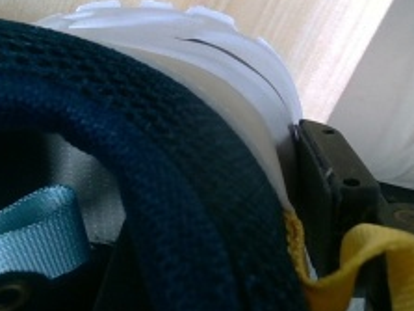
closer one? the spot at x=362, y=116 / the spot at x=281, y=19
the spot at x=281, y=19

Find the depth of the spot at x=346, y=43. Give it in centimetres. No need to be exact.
about 21 cm

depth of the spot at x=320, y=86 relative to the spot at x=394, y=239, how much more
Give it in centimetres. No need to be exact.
about 16 cm

